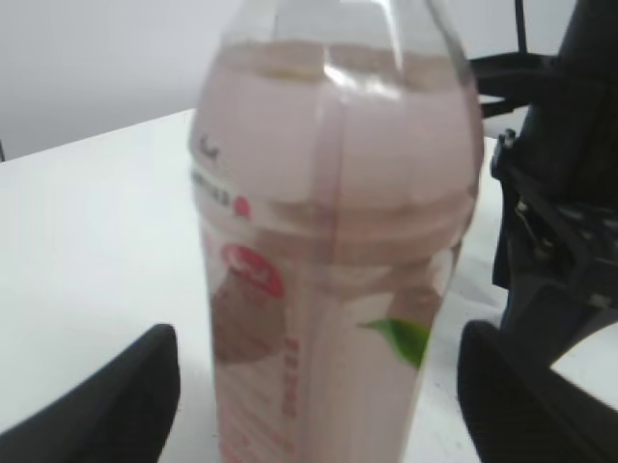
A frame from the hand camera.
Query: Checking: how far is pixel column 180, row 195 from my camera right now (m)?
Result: 0.391m
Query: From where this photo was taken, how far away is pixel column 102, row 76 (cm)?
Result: 53.9cm
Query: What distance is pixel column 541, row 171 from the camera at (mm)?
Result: 196mm
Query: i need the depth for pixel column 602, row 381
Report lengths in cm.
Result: 24.4cm
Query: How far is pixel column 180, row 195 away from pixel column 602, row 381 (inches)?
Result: 12.3in
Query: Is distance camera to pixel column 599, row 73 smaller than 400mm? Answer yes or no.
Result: yes
